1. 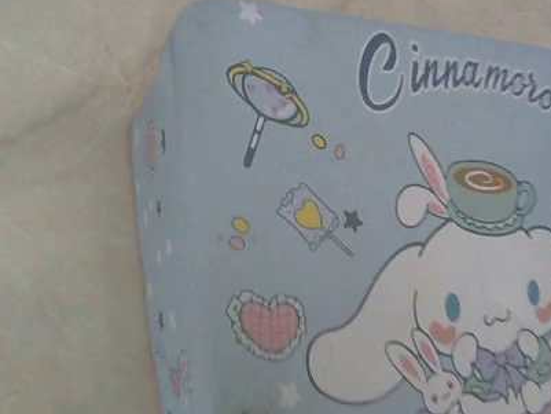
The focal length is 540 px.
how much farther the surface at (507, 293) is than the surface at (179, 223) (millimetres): 29
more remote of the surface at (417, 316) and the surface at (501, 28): surface at (501, 28)
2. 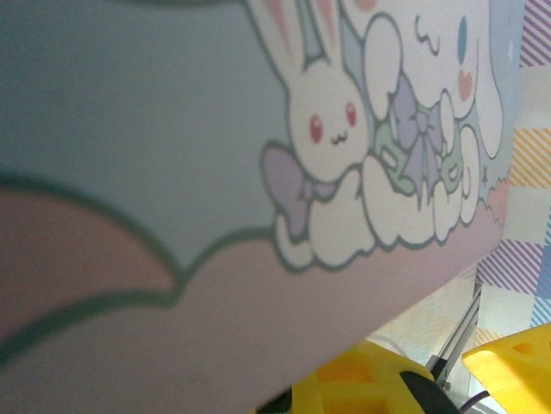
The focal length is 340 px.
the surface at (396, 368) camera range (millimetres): 63
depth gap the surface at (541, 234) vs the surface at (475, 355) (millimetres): 386
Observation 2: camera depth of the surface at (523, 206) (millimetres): 522
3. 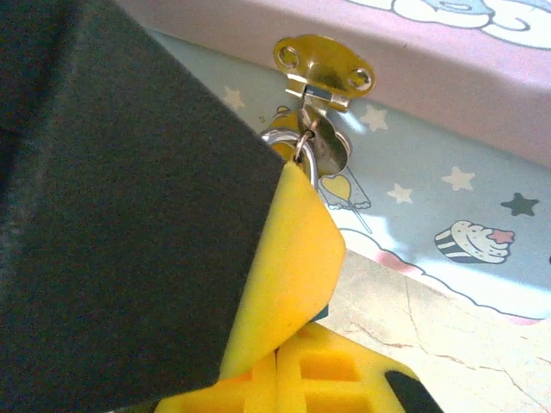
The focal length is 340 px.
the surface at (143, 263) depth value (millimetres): 45
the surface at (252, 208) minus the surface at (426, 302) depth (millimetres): -111
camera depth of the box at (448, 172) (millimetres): 93
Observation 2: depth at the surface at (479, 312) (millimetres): 599
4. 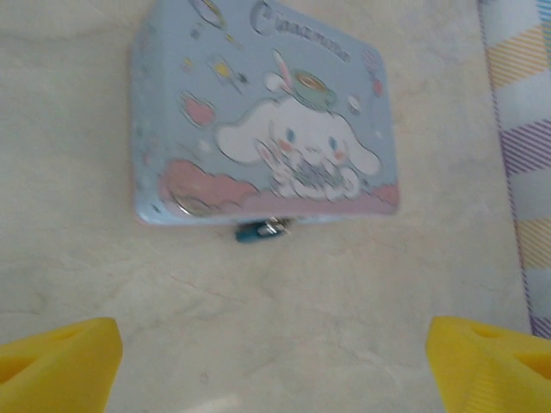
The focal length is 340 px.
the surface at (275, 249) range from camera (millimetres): 267
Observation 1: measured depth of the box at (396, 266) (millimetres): 142
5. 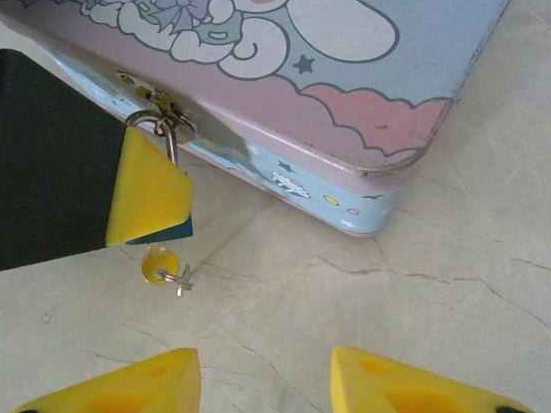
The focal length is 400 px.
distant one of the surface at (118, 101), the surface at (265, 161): surface at (118, 101)
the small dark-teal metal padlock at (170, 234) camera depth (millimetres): 141
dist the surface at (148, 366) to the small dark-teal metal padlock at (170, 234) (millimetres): 66
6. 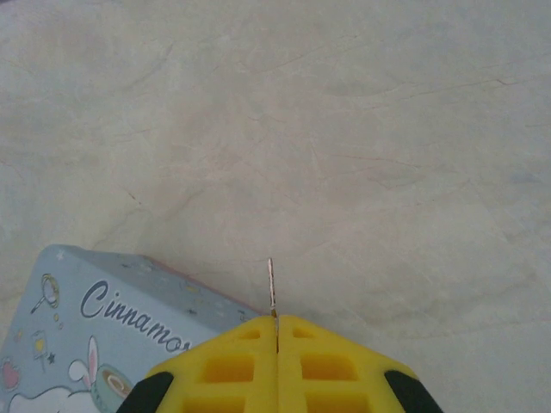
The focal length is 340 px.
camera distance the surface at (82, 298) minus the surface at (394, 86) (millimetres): -39
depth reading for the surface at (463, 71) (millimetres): 209
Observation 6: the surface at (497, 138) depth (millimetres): 195
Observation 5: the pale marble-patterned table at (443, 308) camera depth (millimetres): 162
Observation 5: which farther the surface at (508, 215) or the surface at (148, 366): surface at (508, 215)
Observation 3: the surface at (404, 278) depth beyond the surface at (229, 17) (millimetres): 76
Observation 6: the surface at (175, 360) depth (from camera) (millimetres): 69
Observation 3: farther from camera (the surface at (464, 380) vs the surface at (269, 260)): surface at (464, 380)
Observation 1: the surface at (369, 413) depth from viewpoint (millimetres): 130
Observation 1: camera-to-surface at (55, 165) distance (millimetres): 184
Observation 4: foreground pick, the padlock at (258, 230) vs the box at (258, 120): box
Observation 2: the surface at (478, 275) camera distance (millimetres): 588
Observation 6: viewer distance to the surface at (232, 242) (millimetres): 243
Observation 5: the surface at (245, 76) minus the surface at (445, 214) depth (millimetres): -59
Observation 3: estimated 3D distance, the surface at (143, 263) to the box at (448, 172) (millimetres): 83
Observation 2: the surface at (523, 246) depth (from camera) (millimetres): 534
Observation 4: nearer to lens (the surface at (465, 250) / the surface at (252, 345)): surface at (252, 345)
